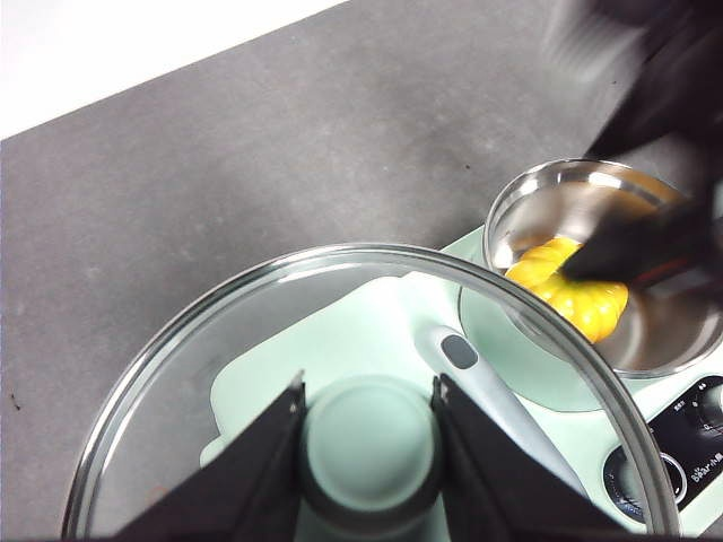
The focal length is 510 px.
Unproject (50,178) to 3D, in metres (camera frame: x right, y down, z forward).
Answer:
(-0.314, -0.091, 0.506)

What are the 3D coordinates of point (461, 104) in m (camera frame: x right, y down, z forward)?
(0.102, -0.187, 0.576)

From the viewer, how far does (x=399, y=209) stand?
1.663ft

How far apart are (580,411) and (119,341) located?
36.6 centimetres

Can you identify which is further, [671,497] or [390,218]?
[390,218]

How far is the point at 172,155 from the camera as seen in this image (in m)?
0.526

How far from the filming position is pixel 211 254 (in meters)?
0.474

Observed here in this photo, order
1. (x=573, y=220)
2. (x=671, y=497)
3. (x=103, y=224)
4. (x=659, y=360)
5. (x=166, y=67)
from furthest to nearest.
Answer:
1. (x=166, y=67)
2. (x=103, y=224)
3. (x=573, y=220)
4. (x=659, y=360)
5. (x=671, y=497)

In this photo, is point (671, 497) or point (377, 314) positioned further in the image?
point (377, 314)

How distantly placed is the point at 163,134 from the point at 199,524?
537 millimetres

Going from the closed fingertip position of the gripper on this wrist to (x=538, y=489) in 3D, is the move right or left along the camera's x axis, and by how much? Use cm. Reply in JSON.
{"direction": "right", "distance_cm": 2.3}

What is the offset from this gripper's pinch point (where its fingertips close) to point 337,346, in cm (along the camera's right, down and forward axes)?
(-2.4, 2.2, 23.0)

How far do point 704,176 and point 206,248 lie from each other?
0.388 m

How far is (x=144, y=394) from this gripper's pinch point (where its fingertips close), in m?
0.070

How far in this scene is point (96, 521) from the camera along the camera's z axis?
0.134 metres

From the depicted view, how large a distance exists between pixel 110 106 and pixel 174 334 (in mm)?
497

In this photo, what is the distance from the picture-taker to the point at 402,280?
37.7 centimetres

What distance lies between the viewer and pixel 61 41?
18.92 inches

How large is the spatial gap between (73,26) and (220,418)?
398mm

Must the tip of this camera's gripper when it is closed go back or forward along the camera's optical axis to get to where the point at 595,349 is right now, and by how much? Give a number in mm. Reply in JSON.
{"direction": "forward", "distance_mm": 31}

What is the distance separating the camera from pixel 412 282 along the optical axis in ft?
1.239

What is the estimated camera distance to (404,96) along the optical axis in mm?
579

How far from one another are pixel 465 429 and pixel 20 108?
1.922ft

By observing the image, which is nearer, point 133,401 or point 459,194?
point 133,401

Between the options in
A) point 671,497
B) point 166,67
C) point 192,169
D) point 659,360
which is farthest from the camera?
point 166,67

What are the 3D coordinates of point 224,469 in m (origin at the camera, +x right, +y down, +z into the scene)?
(-0.023, 0.032, 0.082)

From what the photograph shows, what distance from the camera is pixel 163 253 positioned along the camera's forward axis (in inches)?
18.59
